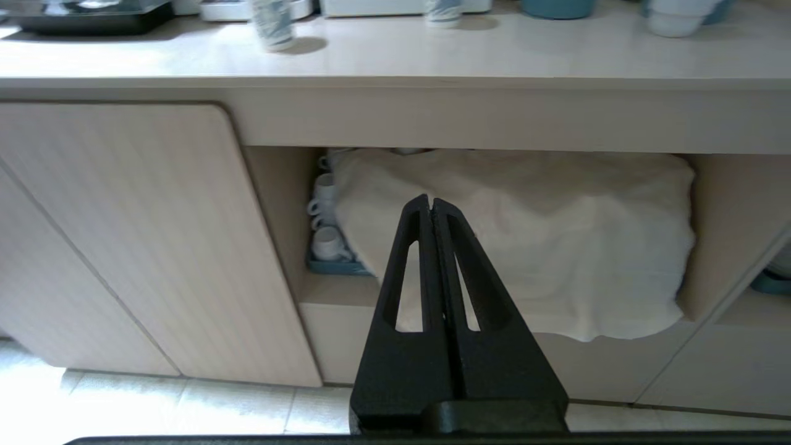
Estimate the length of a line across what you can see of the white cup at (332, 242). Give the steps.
Physical size ≈ 7.5 cm
Endpoints: (332, 227), (332, 261)
Size in pixels = 261 − 227 = 34 px
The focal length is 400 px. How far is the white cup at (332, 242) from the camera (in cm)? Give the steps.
Depth = focal length × physical size / size in pixels = 400 × 7.5 / 34 = 88.2 cm
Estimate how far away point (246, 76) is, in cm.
51.3
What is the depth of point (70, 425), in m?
1.097
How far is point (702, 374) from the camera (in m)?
0.909
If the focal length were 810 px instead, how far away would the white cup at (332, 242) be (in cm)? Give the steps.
Depth = focal length × physical size / size in pixels = 810 × 7.5 / 34 = 178.7 cm
